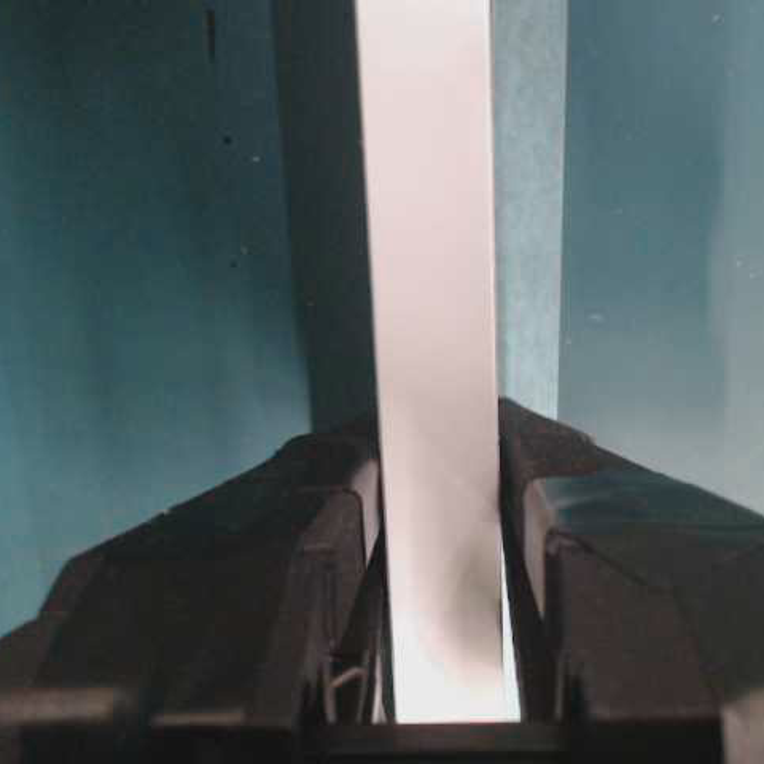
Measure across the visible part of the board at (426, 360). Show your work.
Physical span ≈ 1.5 cm
Edge pixels: (375, 363), (496, 358)
Span in the image = √((496 - 375)² + (363 - 358)²) = 121 px
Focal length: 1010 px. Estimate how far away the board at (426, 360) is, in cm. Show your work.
Depth = focal length × physical span / span in the image = 1010 × 1.5 / 121 = 12.5 cm
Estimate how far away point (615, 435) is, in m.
0.158
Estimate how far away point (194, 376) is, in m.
0.156
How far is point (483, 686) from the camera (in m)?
0.133
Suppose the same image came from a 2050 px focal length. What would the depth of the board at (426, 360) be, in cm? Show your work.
Depth = focal length × physical span / span in the image = 2050 × 1.5 / 121 = 25.4 cm
